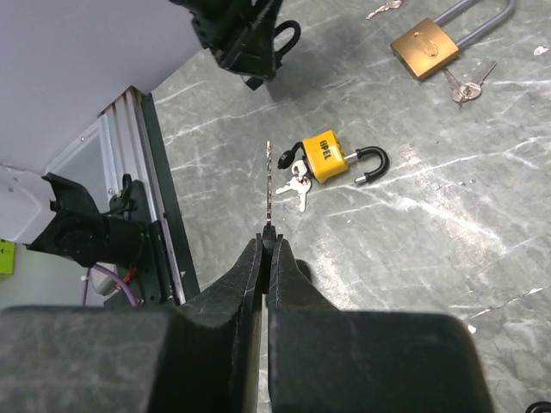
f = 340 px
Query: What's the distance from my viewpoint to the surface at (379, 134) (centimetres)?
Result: 36.0
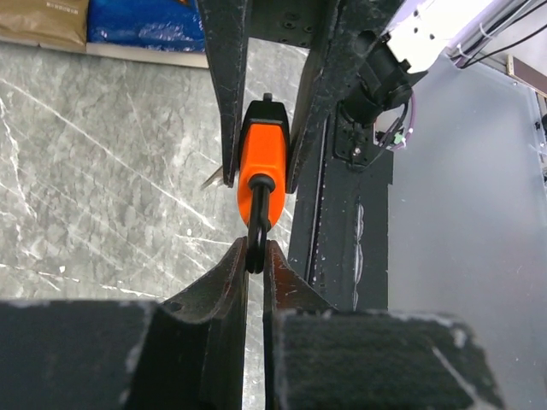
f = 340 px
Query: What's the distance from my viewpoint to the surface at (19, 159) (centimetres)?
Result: 38.5
